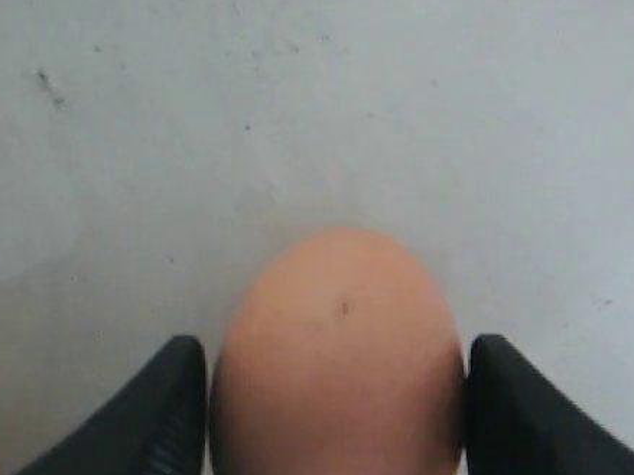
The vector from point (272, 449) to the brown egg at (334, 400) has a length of 1 centimetre.
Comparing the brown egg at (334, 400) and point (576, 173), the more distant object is point (576, 173).
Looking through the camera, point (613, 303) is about 16 centimetres away.
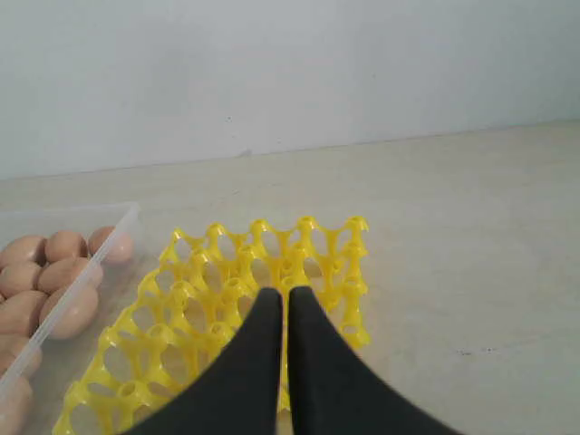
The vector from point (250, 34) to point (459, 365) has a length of 49 centimetres.
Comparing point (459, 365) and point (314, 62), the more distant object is point (314, 62).
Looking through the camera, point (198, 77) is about 67 centimetres away.
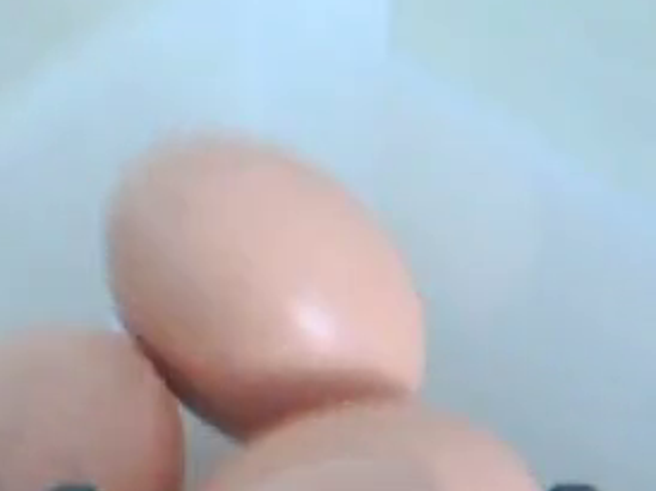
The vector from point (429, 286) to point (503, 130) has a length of 6 centimetres.
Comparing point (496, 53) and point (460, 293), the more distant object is point (496, 53).
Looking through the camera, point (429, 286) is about 26 centimetres away.
